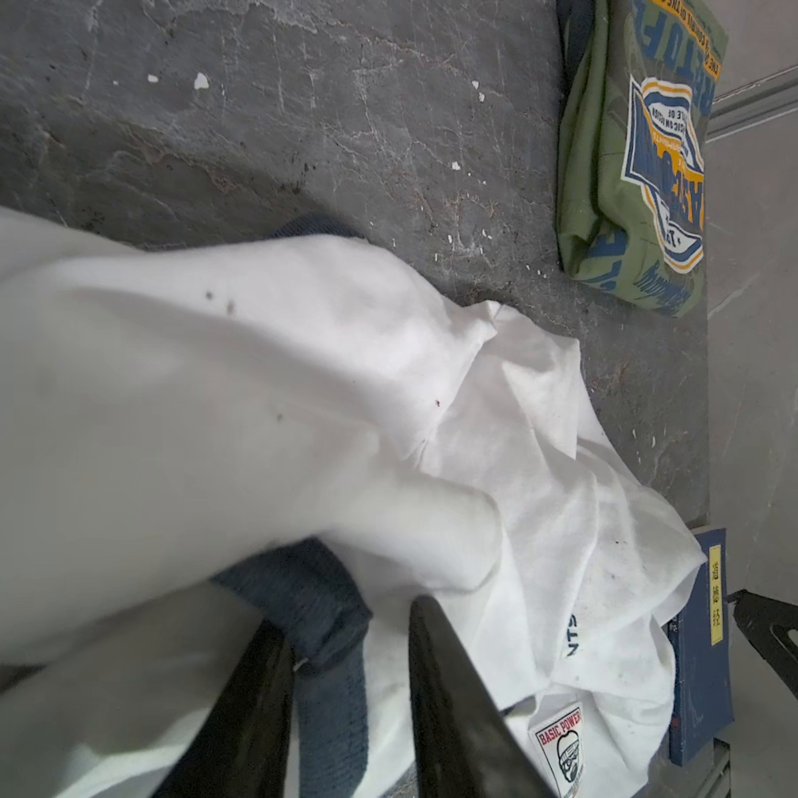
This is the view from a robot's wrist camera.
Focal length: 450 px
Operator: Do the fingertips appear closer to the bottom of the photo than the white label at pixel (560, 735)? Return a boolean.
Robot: False
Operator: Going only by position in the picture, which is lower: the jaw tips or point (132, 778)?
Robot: Point (132, 778)
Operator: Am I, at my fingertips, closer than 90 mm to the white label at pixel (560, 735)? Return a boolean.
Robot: False
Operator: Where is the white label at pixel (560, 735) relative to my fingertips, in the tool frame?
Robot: Right 116 mm, down 184 mm and forward 76 mm
